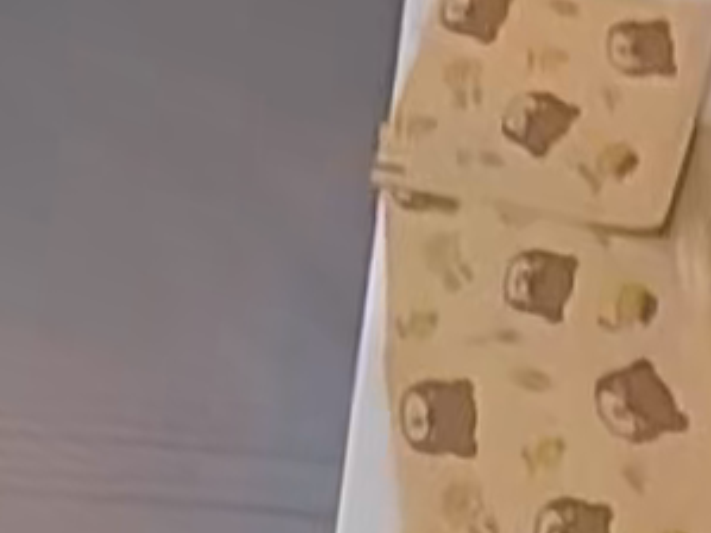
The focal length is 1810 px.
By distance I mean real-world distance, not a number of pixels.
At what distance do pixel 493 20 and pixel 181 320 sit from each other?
118.5 cm

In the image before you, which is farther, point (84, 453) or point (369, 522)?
point (84, 453)

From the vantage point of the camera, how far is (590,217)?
79.3 cm

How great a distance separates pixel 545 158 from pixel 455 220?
0.161ft

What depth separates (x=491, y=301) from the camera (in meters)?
0.783

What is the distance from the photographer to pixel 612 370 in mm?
760

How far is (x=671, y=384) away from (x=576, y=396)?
0.041m

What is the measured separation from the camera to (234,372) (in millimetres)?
1821

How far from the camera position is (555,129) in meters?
0.820

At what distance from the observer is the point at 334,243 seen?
201.1cm

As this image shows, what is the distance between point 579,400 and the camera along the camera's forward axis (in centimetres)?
75.3

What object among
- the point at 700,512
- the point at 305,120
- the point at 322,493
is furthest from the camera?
the point at 305,120

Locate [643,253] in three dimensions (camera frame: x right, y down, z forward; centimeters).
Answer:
(12.5, -0.6, 78.5)

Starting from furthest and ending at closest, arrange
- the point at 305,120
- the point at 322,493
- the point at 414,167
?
the point at 305,120, the point at 322,493, the point at 414,167

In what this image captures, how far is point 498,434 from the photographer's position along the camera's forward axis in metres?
0.746

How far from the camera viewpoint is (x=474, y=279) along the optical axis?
792 millimetres

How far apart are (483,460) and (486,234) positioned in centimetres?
11.4

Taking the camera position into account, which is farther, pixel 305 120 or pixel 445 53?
pixel 305 120

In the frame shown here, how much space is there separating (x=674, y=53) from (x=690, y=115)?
40mm

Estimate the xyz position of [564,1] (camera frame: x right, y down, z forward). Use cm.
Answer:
(10.1, -12.8, 86.7)

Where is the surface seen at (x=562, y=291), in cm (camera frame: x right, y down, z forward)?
(8.9, 1.1, 77.9)

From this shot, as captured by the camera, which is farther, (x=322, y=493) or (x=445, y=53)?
(x=322, y=493)
